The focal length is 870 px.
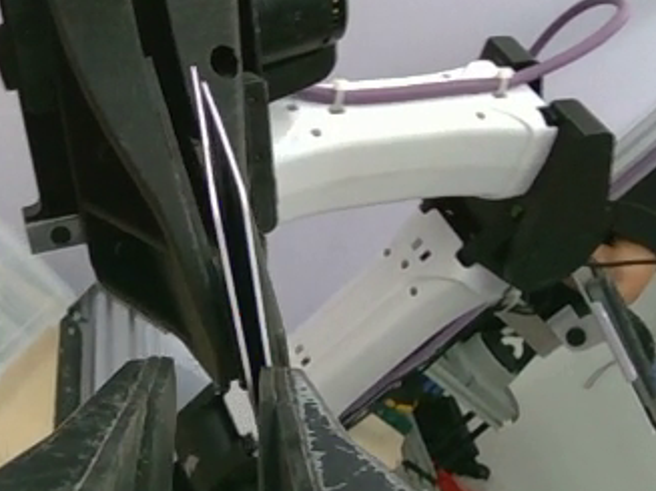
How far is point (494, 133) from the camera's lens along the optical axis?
442mm

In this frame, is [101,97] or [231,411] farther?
[231,411]

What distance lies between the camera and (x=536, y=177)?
47.3 cm

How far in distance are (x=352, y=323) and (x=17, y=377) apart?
30.2 centimetres

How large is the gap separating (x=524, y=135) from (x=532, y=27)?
1.317 feet

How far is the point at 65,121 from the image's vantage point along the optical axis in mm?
236

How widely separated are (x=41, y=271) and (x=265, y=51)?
47.3 centimetres

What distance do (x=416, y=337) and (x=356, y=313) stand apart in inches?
1.60

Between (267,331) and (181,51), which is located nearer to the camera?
(267,331)

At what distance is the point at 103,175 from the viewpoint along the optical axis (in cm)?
23.6

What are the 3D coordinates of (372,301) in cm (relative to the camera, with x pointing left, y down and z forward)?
(-2.6, 3.5, 55.2)

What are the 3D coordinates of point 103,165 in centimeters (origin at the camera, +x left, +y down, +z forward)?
(6.3, -2.2, 23.6)

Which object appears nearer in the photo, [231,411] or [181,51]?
[181,51]

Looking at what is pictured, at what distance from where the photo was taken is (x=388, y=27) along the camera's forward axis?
2.559 feet

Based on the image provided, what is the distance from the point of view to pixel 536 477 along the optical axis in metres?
3.09

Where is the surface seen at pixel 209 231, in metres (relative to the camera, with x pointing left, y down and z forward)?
(0.029, -0.003, 0.208)

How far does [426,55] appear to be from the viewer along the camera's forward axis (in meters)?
0.80

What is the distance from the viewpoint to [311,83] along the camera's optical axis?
0.37 m

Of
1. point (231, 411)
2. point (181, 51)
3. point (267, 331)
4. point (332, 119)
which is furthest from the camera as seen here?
point (231, 411)

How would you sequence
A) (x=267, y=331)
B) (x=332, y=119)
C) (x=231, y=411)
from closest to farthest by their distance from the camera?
1. (x=267, y=331)
2. (x=332, y=119)
3. (x=231, y=411)

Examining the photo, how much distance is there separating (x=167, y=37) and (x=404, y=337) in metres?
0.36

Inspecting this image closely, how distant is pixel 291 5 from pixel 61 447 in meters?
0.26

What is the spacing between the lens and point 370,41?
78.6 centimetres
